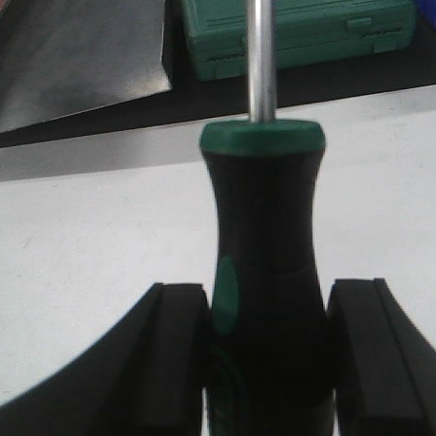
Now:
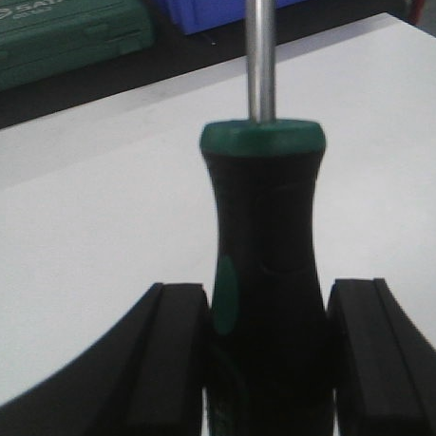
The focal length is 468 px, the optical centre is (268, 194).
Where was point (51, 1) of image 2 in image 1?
out of view
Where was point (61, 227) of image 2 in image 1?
hidden
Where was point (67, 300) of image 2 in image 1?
hidden
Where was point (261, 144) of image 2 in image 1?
moved
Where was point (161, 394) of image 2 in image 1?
on the gripper
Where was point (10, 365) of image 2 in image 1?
hidden
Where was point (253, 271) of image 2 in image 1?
moved
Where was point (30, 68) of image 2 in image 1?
[282, 56]
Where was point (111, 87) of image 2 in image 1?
[355, 88]
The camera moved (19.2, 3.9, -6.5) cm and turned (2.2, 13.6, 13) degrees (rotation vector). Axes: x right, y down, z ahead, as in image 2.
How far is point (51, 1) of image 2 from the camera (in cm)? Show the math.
In image 1: out of view, so can't triangulate
Depth ≈ 82.2 cm
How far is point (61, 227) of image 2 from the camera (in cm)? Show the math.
In image 1: hidden, so can't triangulate
Depth ≈ 57.8 cm
